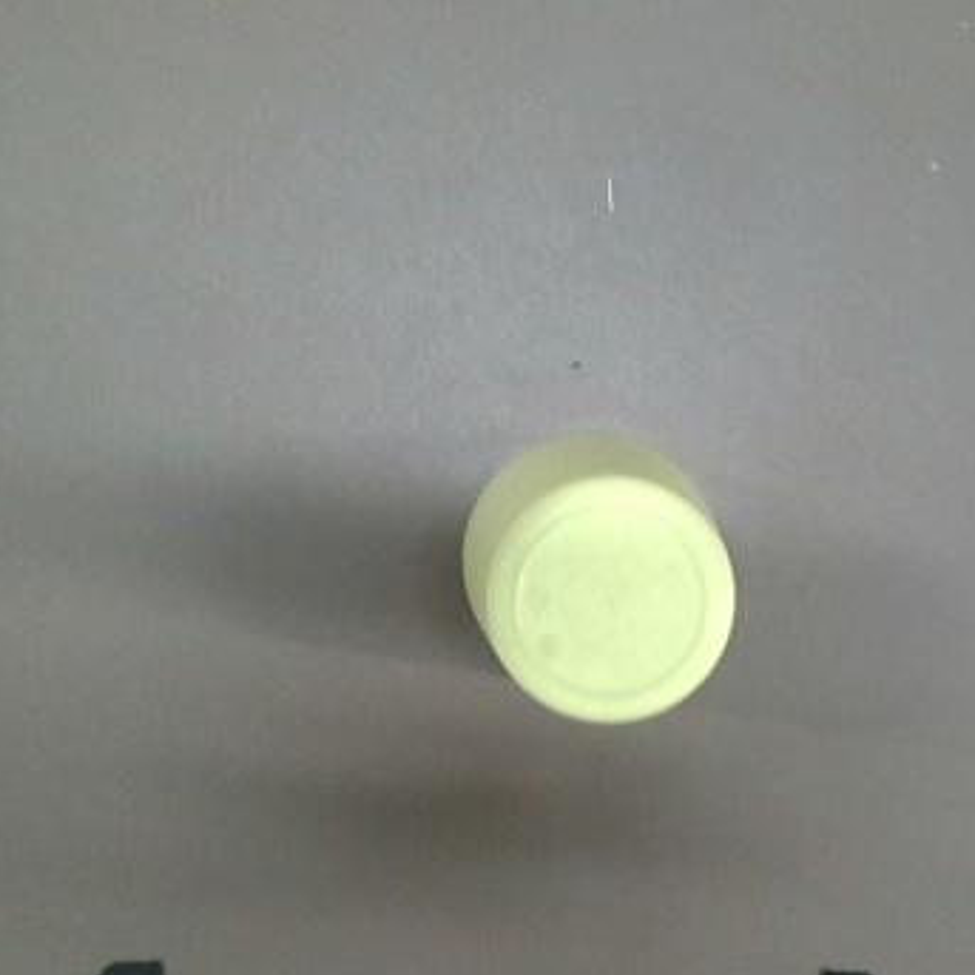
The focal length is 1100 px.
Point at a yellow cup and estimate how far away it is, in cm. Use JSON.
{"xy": [604, 578], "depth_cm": 24.7}
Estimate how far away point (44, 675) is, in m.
0.326
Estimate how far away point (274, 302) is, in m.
0.314
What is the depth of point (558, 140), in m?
0.311
